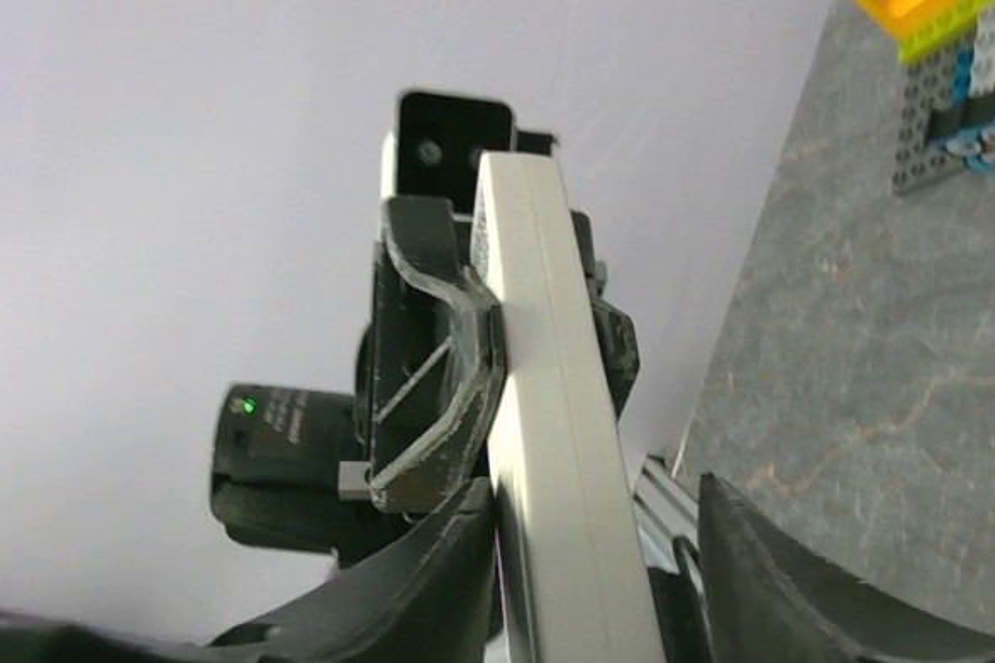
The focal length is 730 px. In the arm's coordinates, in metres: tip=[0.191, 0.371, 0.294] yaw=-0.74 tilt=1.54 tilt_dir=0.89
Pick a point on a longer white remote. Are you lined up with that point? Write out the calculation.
Longer white remote: pixel (543, 306)
Where the gripper would land, going straight down: right of the image
Offset right in the image ~ 0.018 m, ignoring height (the point only appears left of the landing spot because of the viewpoint)
Offset up in the image ~ 0.027 m
Image right, in the arm's axes = (cos(yaw), sin(yaw)) = (cos(-0.74), sin(-0.74)) = (0.738, -0.674)
Image up, in the arm's axes = (-sin(yaw), cos(yaw)) = (0.674, 0.738)
Move = offset right * image right + offset up * image up = 0.018 * (0.738, -0.674) + 0.027 * (0.674, 0.738) = (0.031, 0.008) m
New position = tip + move = (0.191, 0.371) + (0.031, 0.008) = (0.222, 0.379) m
Distance to move = sqrt(0.031**2 + 0.008**2) = 0.032 m
Lined up (within 0.02 m)? 0.032 >= 0.02, so no
